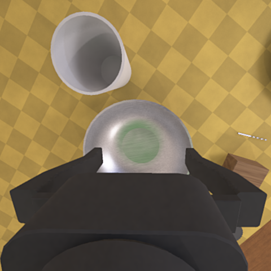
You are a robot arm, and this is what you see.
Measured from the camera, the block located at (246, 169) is 247 mm away.
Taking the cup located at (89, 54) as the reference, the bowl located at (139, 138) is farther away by 68 mm.
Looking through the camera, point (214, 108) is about 263 mm away.
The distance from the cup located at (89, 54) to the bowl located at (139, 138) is 159 mm.
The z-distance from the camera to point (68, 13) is 260 mm.
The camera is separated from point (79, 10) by 256 mm.
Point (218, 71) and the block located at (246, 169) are 175 mm apart.
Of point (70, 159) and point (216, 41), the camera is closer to point (216, 41).
